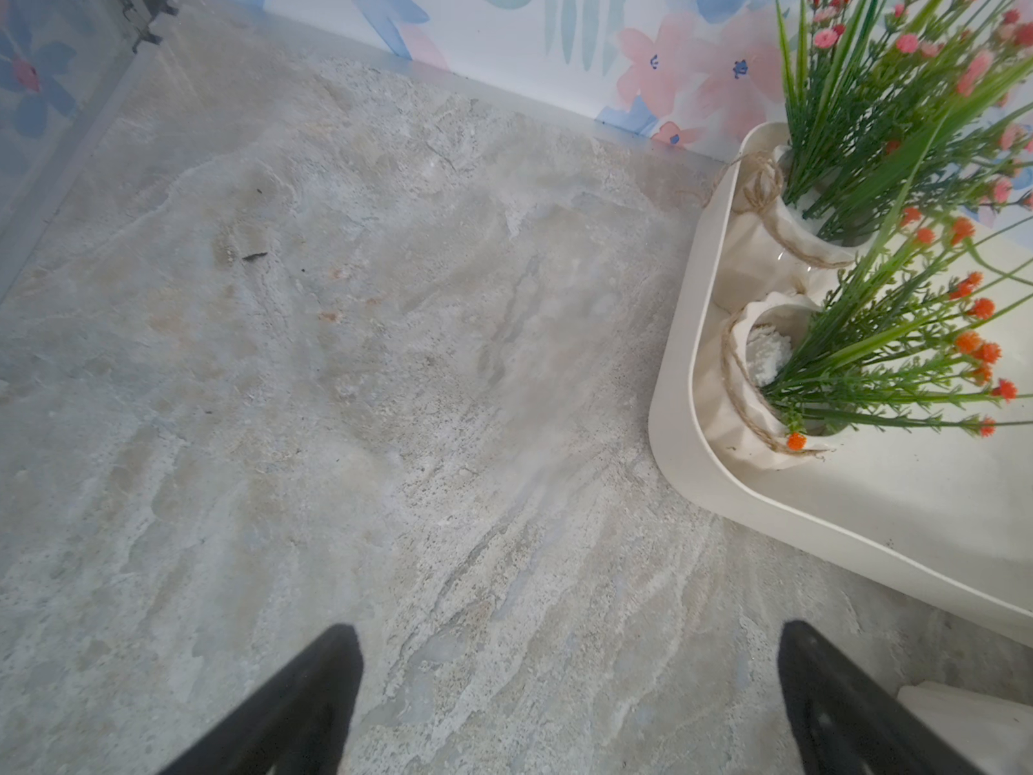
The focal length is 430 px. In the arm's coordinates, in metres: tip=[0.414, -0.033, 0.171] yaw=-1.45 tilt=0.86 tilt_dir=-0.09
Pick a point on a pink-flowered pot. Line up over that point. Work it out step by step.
Pink-flowered pot: pixel (797, 229)
Going straight down, the gripper lands at: (504, 599)
Gap right in the image ~ 0.157 m
Gap up in the image ~ 0.189 m
Image right, in the arm's axes = (cos(yaw), sin(yaw)) = (cos(-1.45), sin(-1.45)) = (0.121, -0.993)
Image up, in the arm's axes = (-sin(yaw), cos(yaw)) = (0.993, 0.121)
Move = gap right * image right + gap up * image up = 0.157 * (0.121, -0.993) + 0.189 * (0.993, 0.121) = (0.207, -0.133) m
Target = tip + move = (0.414, -0.033) + (0.207, -0.133) = (0.621, -0.166) m
Length of the move = sqrt(0.207**2 + (-0.133)**2) = 0.246 m
Lined up already (within 0.02 m)? 0.246 >= 0.02, so no
